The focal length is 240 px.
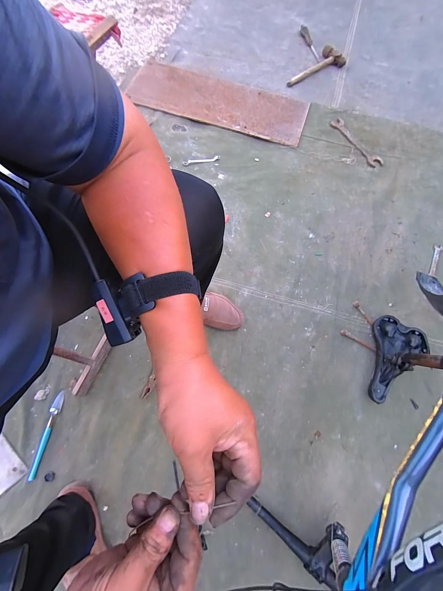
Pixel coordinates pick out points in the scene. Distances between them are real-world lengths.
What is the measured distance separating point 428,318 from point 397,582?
639 mm

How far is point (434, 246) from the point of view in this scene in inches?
31.48

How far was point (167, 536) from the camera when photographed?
198 mm

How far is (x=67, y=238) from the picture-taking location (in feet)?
1.132

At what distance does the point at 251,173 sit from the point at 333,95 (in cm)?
51.6

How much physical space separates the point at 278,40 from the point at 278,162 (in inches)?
27.85

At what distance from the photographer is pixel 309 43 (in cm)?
107.0

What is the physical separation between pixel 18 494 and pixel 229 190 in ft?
3.461

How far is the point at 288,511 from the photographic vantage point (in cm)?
59.3

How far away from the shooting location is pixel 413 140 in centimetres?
92.3

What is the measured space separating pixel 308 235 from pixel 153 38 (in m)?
1.295

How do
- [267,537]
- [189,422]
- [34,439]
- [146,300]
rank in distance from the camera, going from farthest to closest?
[34,439] > [267,537] > [146,300] > [189,422]

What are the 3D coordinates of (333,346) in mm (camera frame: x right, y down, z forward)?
(332, 152, 711)

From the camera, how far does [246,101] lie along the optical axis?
100.5cm

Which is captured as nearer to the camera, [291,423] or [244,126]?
[291,423]

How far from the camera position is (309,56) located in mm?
1074

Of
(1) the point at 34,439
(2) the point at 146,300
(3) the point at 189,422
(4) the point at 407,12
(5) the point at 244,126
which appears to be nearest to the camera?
(3) the point at 189,422

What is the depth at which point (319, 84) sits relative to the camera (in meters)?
1.008

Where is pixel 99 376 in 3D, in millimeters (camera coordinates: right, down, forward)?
(-354, 235, 701)

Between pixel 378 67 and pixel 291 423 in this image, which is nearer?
pixel 291 423

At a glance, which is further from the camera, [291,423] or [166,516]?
[291,423]

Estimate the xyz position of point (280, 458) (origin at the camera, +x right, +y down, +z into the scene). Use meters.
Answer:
(0.153, 0.423, 0.623)

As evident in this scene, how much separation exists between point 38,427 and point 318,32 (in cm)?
191.3
